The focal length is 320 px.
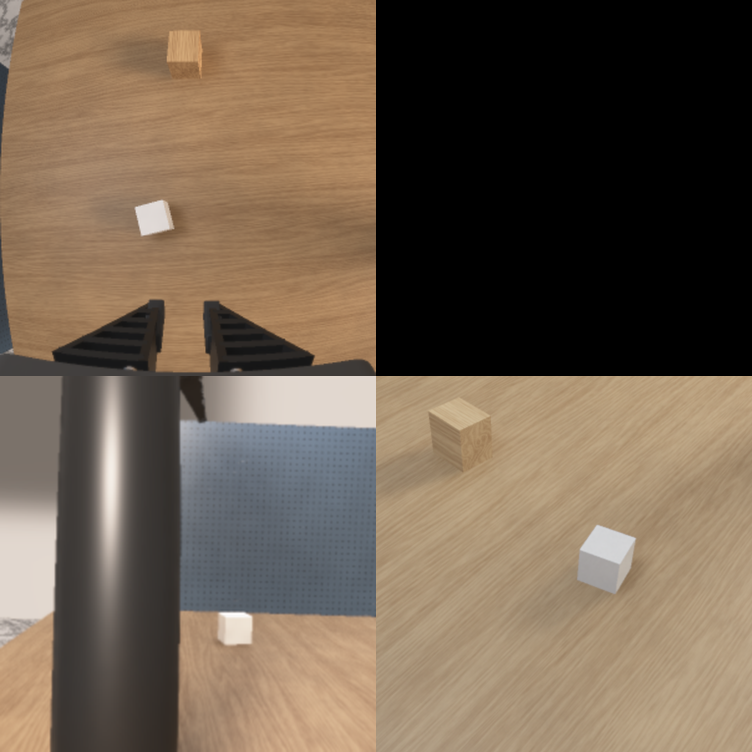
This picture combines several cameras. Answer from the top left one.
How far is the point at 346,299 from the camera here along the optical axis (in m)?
0.420

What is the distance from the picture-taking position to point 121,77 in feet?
1.656

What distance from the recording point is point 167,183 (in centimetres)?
47.2

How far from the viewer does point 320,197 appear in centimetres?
44.5

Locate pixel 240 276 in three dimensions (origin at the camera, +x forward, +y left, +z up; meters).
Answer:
(0.443, -0.076, -0.127)

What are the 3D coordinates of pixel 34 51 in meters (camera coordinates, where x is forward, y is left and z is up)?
(0.536, 0.297, 0.267)

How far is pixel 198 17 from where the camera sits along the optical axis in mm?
506

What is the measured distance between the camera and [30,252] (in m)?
0.483

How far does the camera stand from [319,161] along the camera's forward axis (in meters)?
0.452

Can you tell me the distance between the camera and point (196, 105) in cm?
48.4

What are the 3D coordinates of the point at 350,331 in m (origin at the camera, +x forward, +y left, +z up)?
(0.412, -0.249, -0.217)

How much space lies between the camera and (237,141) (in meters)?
0.469
